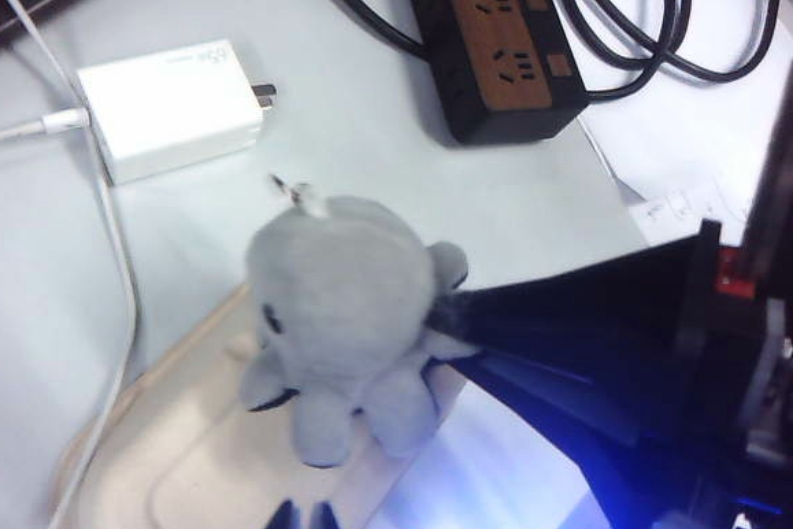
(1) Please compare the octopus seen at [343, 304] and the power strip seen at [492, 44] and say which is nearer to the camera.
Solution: octopus
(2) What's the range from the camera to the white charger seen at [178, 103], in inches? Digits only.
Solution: 10.4
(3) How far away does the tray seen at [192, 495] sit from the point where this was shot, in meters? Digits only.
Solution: 0.244
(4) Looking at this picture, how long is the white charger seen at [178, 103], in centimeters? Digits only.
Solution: 6.8
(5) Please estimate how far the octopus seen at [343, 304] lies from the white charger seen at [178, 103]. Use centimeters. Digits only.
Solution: 14.1
